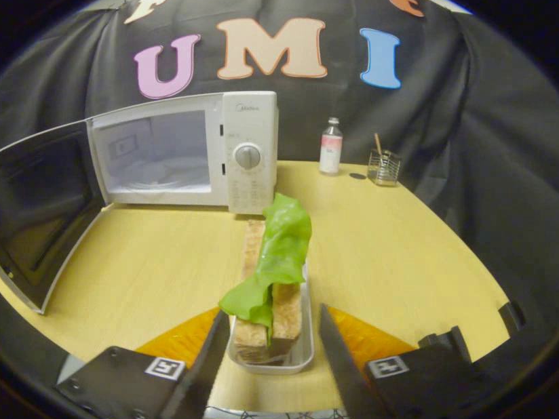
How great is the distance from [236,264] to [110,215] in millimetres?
359

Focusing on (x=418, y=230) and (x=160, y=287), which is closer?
(x=160, y=287)

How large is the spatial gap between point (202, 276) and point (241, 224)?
0.490ft

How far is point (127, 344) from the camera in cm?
15.6

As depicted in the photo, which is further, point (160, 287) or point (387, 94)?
point (387, 94)

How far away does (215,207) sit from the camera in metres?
0.45

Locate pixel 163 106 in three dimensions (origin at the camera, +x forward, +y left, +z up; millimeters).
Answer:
(309, 206, 216)

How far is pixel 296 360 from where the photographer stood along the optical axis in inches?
6.37

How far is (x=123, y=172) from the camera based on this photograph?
1.307 feet

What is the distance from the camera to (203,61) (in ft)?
1.78

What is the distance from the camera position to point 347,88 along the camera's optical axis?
1.984ft

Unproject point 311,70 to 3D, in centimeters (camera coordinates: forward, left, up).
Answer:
(57.1, -10.8, 52.0)

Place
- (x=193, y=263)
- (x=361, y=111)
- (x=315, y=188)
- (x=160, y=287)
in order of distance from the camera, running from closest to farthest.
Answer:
(x=160, y=287) < (x=193, y=263) < (x=315, y=188) < (x=361, y=111)

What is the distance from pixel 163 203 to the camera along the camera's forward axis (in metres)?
0.43

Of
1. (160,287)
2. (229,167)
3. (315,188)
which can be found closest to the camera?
(160,287)

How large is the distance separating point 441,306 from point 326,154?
541mm

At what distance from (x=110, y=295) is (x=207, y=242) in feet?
0.63

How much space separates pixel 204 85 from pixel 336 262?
0.73 metres

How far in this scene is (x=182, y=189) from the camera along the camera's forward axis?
43.0 centimetres

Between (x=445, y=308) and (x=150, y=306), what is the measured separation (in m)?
0.41

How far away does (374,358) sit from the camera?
0.07 meters

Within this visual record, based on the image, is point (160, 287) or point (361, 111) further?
point (361, 111)

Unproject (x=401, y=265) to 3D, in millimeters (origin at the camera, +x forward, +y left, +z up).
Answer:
(306, -203, -102)
